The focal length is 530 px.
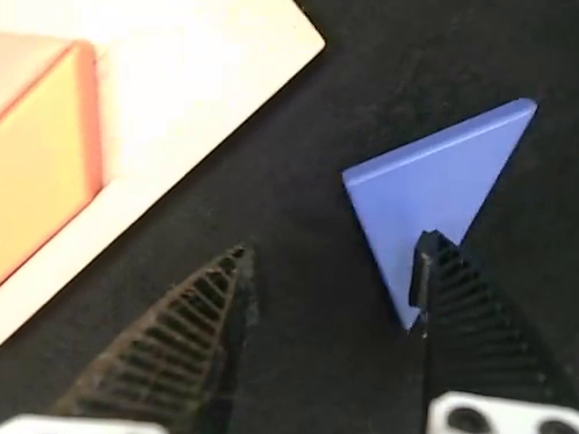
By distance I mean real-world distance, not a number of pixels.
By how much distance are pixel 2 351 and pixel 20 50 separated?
0.277 ft

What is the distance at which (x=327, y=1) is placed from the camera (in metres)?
0.116

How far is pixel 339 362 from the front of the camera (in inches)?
6.24

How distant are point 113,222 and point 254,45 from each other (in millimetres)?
57

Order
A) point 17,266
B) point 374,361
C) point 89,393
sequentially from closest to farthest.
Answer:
1. point 89,393
2. point 17,266
3. point 374,361

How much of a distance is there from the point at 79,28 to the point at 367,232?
0.267ft

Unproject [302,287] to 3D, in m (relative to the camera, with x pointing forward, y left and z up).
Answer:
(0.147, -0.004, -0.019)

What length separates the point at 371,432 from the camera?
170 millimetres

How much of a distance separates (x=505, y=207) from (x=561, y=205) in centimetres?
1.6

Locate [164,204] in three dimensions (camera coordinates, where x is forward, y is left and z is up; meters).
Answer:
(0.135, 0.032, 0.003)

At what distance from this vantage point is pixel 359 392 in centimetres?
16.4

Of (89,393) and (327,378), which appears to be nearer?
(89,393)

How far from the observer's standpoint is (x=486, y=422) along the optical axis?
0.078 meters

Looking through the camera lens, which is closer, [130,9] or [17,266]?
[130,9]

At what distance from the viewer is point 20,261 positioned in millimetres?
135

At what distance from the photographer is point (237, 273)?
0.383 feet

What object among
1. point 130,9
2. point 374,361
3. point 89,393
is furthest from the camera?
point 374,361

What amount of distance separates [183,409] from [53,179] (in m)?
0.069

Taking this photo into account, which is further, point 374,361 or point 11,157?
point 374,361

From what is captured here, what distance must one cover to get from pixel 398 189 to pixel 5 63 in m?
0.093

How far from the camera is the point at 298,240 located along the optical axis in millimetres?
141

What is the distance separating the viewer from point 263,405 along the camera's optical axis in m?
0.164

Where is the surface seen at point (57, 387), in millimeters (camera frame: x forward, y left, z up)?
(158, 67, -49)
